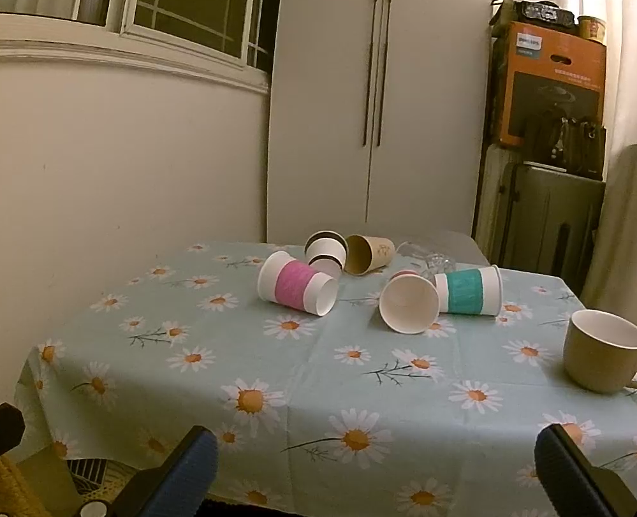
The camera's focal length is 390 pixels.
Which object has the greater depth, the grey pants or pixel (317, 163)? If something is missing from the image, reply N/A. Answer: N/A
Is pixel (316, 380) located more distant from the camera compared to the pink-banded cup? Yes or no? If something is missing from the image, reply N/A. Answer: no
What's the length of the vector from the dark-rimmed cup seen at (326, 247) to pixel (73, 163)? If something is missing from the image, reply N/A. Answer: The Euclidean distance from the dark-rimmed cup seen at (326, 247) to pixel (73, 163) measures 667 mm.
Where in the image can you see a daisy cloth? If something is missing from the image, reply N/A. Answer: (329, 383)
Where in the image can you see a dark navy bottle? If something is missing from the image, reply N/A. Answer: N/A
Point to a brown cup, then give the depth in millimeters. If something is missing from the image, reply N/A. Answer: (370, 254), 654 mm
